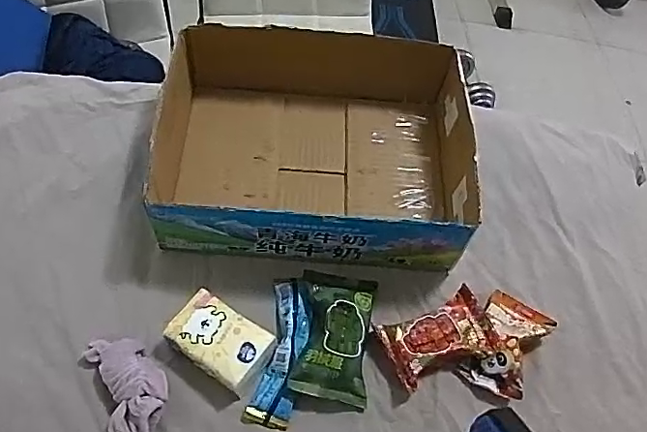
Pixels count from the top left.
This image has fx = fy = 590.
For the yellow tissue pack, the width is 6.5 cm.
distance from the green snack bag near 326,372 to the lilac towel near 138,385 is roughly 17.8 cm
The distance from the camera to the cardboard box near 310,144 is 70.6 cm.
Measured end to end, the yellow tissue pack is approximately 9.9 cm.
